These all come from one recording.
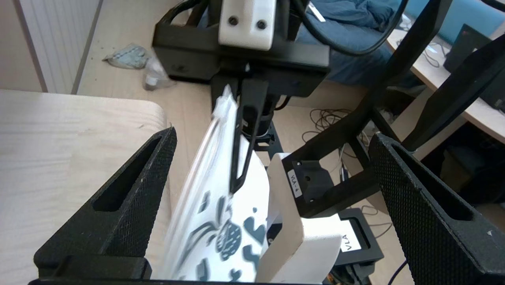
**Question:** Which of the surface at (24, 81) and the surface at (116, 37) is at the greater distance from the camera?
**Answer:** surface at (116, 37)

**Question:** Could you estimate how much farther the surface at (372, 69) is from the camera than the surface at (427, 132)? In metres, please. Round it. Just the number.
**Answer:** 1.45

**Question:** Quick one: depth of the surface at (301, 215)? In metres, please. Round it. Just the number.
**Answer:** 0.32

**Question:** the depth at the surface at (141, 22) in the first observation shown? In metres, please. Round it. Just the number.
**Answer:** 2.02

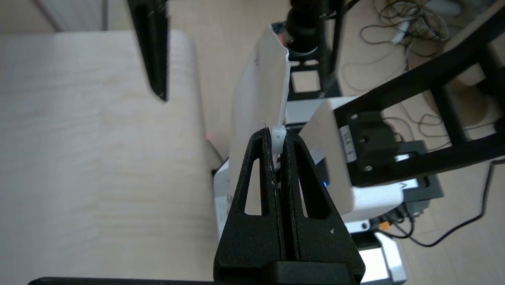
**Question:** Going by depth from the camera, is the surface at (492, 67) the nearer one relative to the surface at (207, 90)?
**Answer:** yep

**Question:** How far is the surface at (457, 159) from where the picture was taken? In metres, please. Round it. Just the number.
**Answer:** 0.21

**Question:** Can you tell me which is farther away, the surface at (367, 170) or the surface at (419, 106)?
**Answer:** surface at (419, 106)

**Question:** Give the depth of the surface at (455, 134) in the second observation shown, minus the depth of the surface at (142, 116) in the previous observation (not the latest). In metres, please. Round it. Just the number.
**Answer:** -0.21

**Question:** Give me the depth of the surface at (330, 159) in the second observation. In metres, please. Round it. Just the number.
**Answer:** 0.31

